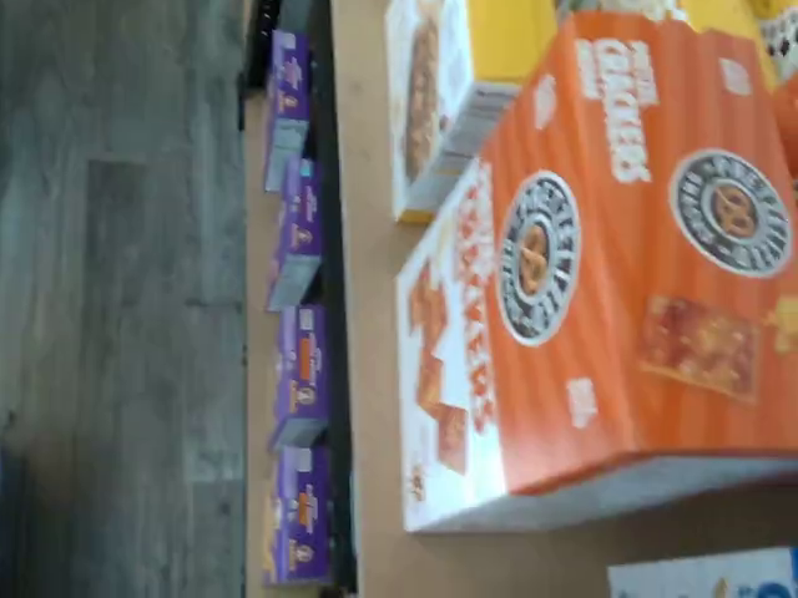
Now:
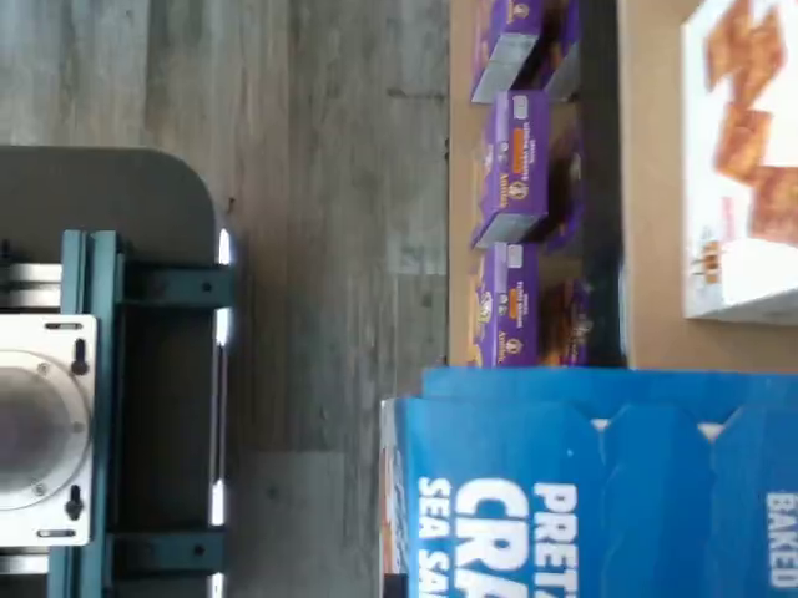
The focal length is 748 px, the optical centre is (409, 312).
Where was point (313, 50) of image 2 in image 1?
[109, 263]
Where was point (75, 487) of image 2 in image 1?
out of view
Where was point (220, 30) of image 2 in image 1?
[10, 244]
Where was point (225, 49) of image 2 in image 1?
[14, 262]
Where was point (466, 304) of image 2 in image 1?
[262, 511]
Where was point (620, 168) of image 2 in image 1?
[350, 397]
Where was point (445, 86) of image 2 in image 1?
[243, 296]
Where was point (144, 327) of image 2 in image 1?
out of view
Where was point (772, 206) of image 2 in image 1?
[447, 438]
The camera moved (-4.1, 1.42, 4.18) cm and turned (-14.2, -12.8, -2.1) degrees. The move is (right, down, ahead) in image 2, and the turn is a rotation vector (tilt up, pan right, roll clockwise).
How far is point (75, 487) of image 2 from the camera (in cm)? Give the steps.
Same point in image 1: out of view, so can't triangulate
Depth ≈ 60.7 cm
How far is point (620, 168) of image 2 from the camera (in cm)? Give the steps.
Same point in image 1: (350, 397)
Lens distortion: small
Corrected for the turn = (350, 397) rotated by (14.2, 12.8, 2.1) degrees = (519, 211)
Parallax in x = 519 - 620 = -101 px
Pixels from centre = 519 - 409 = 110 px
Depth = (focal length · move right - pixels from centre · move ahead) / parallax = (748 · (-4.1) - 110 · 4.18) / (-101) = (-3066.8 - 459.8) / (-101) = -3526.6 / (-101) = 34.9 cm
